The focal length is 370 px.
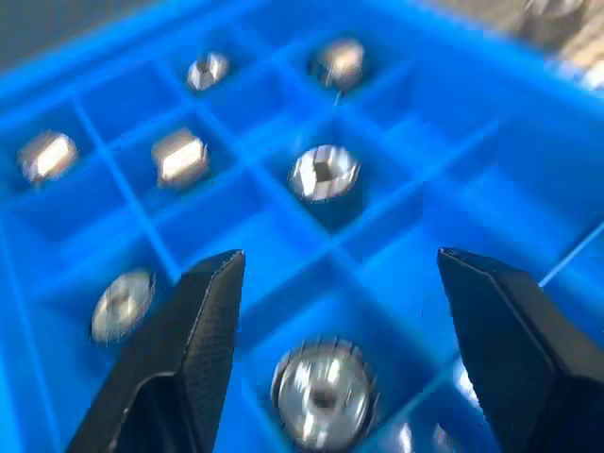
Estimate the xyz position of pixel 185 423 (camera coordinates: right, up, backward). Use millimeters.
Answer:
(-20, -32, -61)

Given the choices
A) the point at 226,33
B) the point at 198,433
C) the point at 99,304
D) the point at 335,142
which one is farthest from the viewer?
the point at 226,33

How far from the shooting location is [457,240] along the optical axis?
15.4 centimetres

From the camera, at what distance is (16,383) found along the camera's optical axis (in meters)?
0.104

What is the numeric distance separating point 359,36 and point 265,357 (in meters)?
0.180

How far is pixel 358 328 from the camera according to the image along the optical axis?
0.149m

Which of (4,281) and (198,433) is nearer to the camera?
(198,433)

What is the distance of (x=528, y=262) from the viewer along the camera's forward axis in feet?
0.408

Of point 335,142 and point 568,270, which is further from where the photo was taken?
point 335,142

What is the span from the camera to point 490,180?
177mm

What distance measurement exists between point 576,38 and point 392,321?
232 millimetres

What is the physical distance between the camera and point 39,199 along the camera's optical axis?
0.176m

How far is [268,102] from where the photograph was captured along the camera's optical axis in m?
0.215

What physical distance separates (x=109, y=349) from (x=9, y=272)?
0.047 metres

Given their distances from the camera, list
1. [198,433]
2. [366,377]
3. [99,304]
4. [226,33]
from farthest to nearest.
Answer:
[226,33]
[99,304]
[366,377]
[198,433]

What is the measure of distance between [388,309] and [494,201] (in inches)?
3.39

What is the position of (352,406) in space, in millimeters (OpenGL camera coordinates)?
(15, -54, -115)

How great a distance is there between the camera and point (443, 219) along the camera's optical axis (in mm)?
156

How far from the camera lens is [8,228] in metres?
0.160

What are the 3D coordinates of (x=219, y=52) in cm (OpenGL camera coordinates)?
(-5.4, 11.4, -23.5)

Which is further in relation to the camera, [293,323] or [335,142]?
[335,142]

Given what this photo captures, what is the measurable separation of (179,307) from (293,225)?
9.4cm

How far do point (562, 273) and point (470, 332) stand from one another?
0.190 feet
